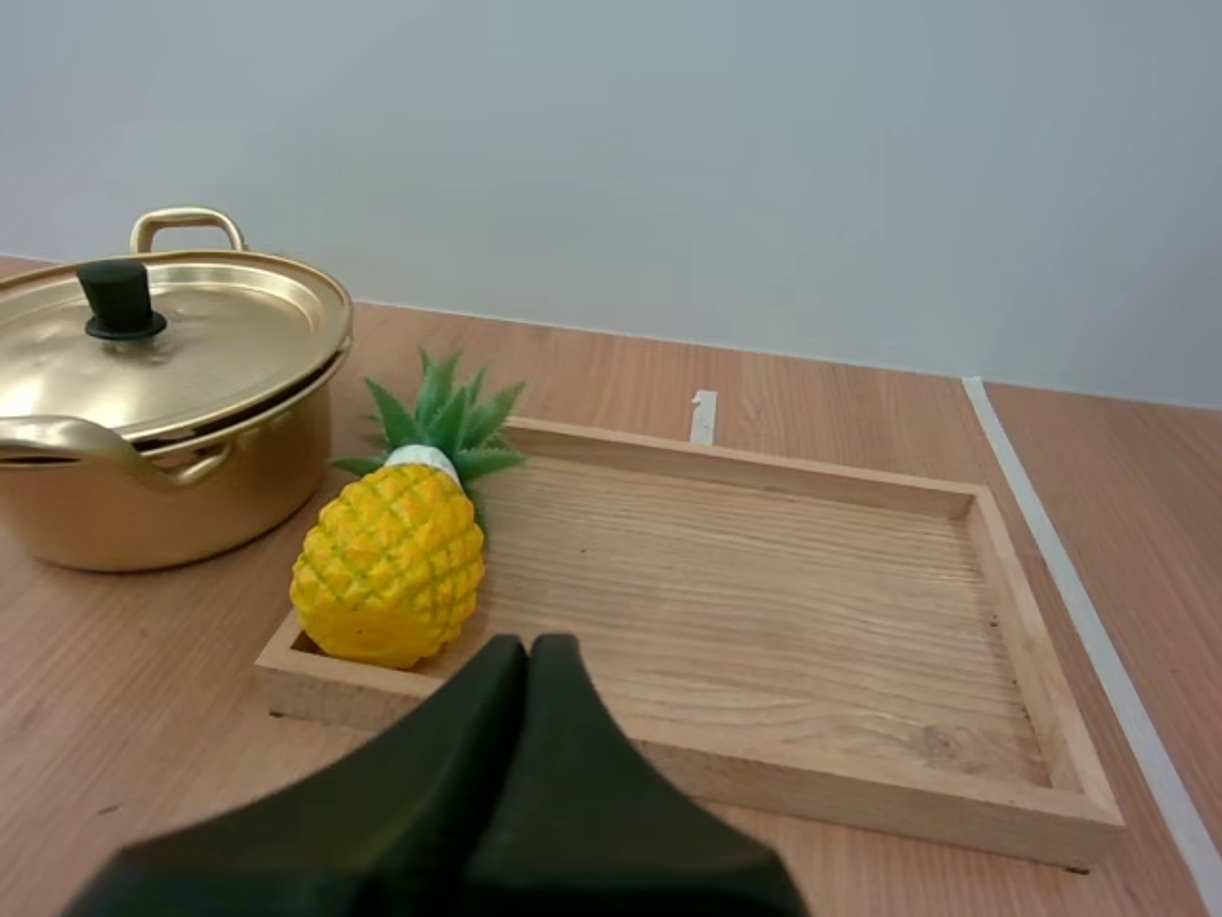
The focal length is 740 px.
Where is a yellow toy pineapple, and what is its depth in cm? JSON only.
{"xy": [388, 572], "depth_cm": 21.7}
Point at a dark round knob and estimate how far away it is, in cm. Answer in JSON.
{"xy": [117, 285], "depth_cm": 27.8}
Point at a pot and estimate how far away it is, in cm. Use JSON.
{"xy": [167, 373], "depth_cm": 27.5}
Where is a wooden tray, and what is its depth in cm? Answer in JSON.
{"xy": [816, 639], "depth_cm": 27.5}
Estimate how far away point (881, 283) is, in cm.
43.9
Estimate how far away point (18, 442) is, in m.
0.211
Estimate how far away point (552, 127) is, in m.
0.416
